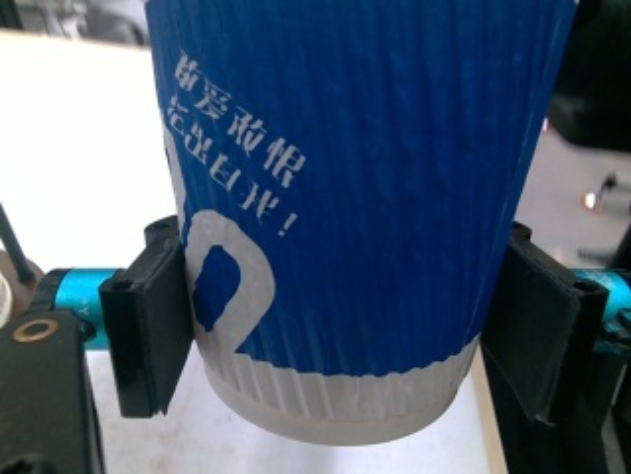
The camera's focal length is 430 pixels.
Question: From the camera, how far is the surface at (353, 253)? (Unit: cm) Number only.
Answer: 6.5

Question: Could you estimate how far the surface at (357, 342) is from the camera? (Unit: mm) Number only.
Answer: 73

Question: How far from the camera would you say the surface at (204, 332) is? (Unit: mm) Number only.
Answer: 87

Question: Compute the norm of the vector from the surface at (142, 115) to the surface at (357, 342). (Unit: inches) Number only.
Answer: 14.9

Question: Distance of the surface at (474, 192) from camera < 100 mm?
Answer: yes

